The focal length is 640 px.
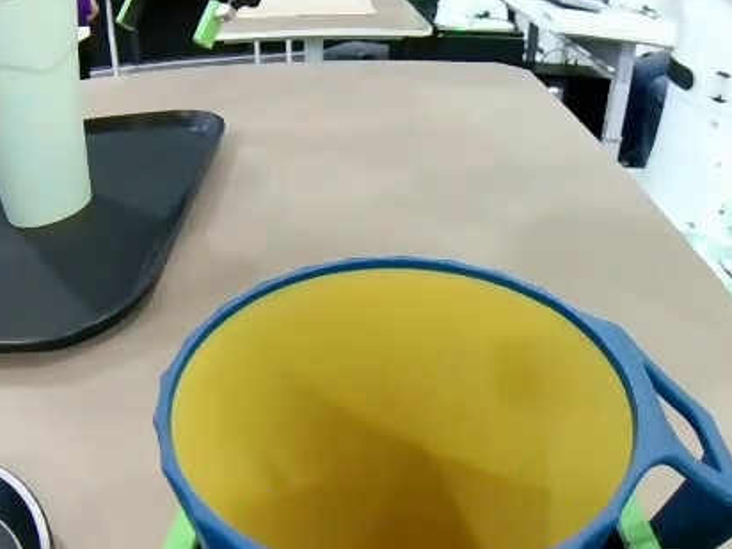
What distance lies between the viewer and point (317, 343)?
132 mm

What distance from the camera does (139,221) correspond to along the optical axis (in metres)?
0.40

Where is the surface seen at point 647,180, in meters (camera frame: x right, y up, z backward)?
(0.331, 0.116, -0.708)

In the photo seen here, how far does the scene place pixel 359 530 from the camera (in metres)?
0.16

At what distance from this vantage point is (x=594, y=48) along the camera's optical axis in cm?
186.8

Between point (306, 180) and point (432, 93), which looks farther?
point (432, 93)

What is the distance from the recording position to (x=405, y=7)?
1821 millimetres

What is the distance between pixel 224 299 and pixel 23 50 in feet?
0.66

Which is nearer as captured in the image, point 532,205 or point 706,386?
point 706,386

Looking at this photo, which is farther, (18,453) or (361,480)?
(18,453)

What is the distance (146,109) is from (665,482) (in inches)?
23.13

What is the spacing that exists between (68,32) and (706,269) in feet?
1.40

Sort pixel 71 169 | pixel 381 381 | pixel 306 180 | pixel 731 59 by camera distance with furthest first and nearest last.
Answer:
1. pixel 731 59
2. pixel 306 180
3. pixel 71 169
4. pixel 381 381

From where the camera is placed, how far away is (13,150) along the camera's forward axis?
0.37 meters

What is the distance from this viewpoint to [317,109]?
602 millimetres

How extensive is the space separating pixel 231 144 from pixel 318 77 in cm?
21.8

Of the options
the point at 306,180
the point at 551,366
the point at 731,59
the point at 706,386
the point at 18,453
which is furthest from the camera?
the point at 731,59

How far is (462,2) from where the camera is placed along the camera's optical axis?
64.51 inches

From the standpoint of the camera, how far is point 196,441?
0.10 metres

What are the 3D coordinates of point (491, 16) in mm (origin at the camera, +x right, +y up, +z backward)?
(334, 712, -1654)

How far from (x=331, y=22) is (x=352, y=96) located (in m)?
1.09

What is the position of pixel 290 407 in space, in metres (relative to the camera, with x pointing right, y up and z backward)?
(-0.016, -0.028, -0.133)

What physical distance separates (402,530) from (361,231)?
0.25 m
